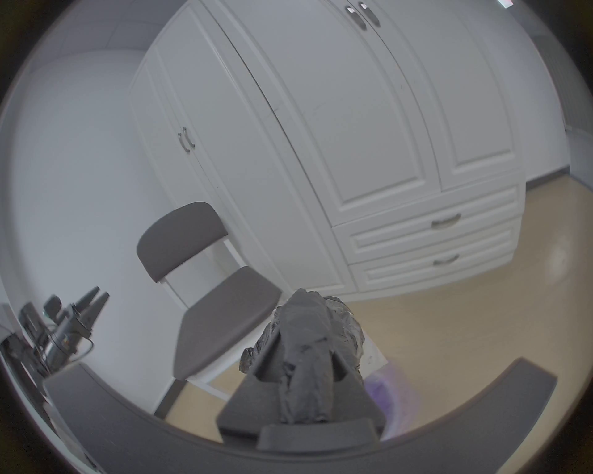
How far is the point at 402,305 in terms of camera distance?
23.60 inches

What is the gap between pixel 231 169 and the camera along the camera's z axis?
1.890 feet

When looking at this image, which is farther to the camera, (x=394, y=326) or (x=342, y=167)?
(x=394, y=326)

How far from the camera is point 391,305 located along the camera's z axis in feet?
2.083

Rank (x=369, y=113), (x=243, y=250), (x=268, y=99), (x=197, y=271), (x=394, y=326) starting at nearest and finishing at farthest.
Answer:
(x=369, y=113), (x=268, y=99), (x=394, y=326), (x=243, y=250), (x=197, y=271)

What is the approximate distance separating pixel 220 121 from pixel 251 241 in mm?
526

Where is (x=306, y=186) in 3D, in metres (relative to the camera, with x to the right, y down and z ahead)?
(0.036, -0.174, 0.527)

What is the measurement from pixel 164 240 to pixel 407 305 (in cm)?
106.6

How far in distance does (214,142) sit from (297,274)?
0.681m

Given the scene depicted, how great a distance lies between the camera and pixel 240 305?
42.6 cm

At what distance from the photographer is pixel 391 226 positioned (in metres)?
0.499

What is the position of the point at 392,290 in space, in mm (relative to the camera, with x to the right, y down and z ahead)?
(443, 241, 647)

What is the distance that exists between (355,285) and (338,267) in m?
0.134

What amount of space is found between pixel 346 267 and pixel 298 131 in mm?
538

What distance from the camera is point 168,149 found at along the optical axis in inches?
24.07

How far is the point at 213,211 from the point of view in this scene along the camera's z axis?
641 millimetres

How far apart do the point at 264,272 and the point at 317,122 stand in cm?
70.7

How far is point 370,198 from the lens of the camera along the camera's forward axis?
1.577 ft

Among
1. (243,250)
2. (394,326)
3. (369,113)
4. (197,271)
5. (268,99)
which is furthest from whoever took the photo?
(197,271)

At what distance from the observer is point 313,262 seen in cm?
69.3

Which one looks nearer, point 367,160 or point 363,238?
point 367,160

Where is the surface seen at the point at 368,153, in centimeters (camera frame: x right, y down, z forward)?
(21.3, -24.8, 41.4)

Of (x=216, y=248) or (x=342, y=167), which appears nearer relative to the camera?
(x=342, y=167)
